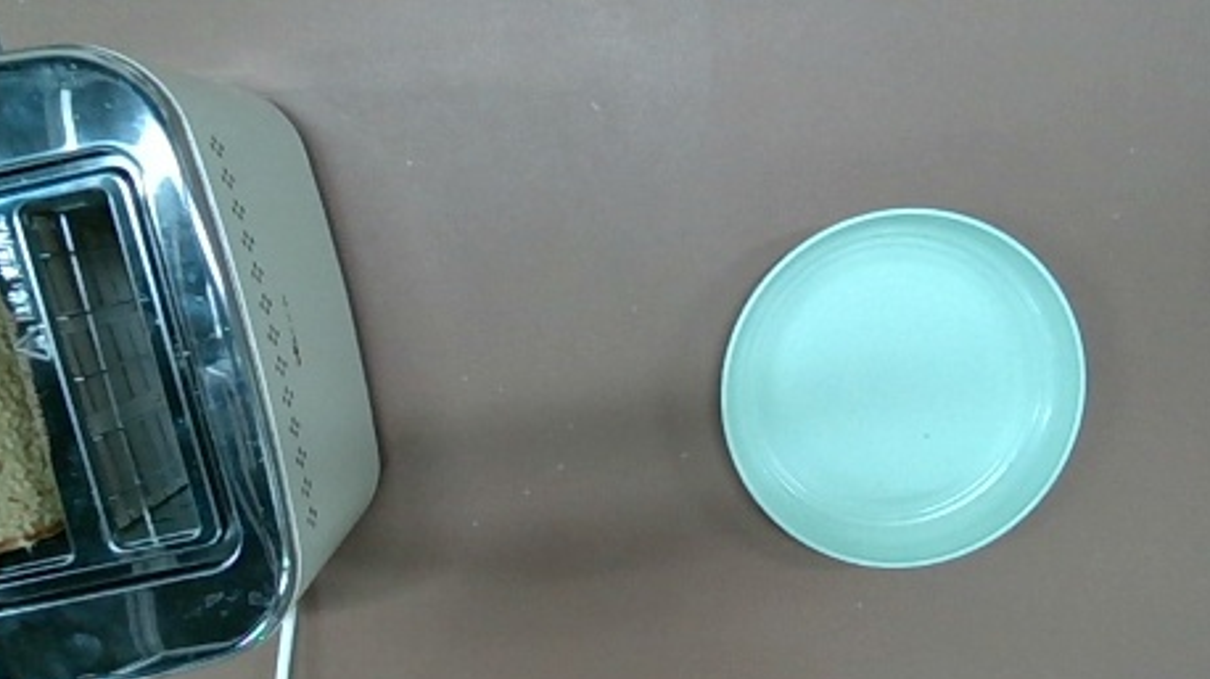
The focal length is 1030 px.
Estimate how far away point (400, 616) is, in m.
0.60
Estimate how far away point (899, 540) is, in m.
0.58
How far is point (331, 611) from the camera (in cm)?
59.8
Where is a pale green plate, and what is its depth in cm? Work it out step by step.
Pixel: (902, 363)
Edge pixels: (722, 388), (1084, 388)
Apparent span = 1084 - 722 = 362 px
Actual span ≈ 19.9 cm
Distance = focal length · actual span / apparent span = 1030 · 19.9 / 362 = 56.6 cm
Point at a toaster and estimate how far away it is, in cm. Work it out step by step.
Pixel: (138, 210)
Edge pixels: (8, 54), (208, 661)
Apparent span = √((208 - 8)² + (661 - 54)²) = 639 px
Actual span ≈ 24.4 cm
Distance = focal length · actual span / apparent span = 1030 · 24.4 / 639 = 39.3 cm
